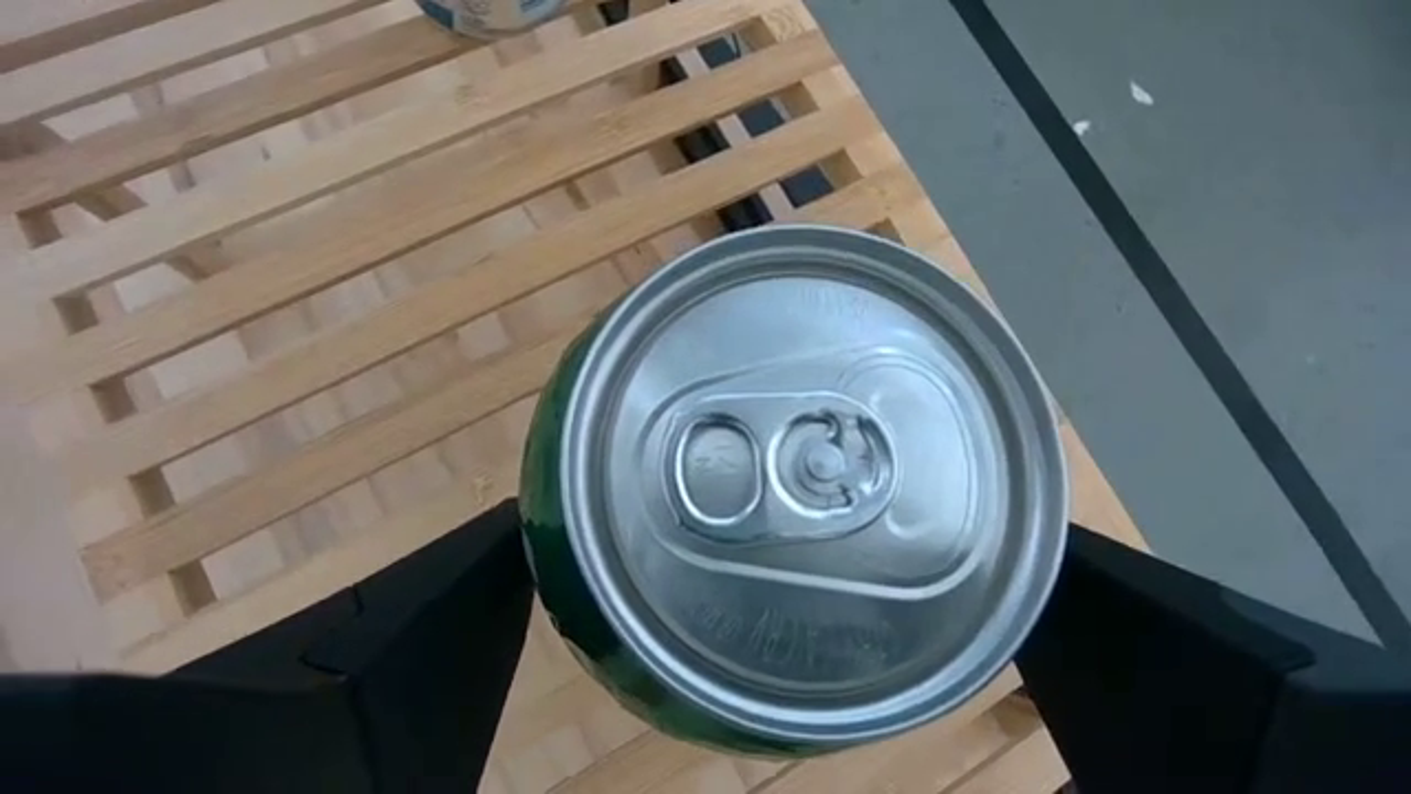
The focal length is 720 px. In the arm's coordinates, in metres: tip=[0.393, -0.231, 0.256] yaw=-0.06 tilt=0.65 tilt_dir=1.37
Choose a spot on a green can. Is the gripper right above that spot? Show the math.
Green can: at (799, 490)
Going straight down, the gripper lands at: (770, 524)
Error right in the picture ≈ -0.003 m
Error up in the picture ≈ 0.000 m
Picture right, in the arm's axes = (cos(yaw), sin(yaw)) = (cos(-0.06), sin(-0.06)) = (0.998, -0.060)
Picture up, in the arm's axes = (-sin(yaw), cos(yaw)) = (0.060, 0.998)
Move = error right × picture right + error up × picture up = -0.003 × (0.998, -0.060) + 0.000 × (0.060, 0.998) = (-0.003, 0.000) m
New position = tip + move = (0.393, -0.231) + (-0.003, 0.000) = (0.390, -0.231) m
Distance to move = √((-0.003)² + 0.000²) = 0.003 m
Lined up (within 0.02 m)? 0.003 < 0.02, so yes
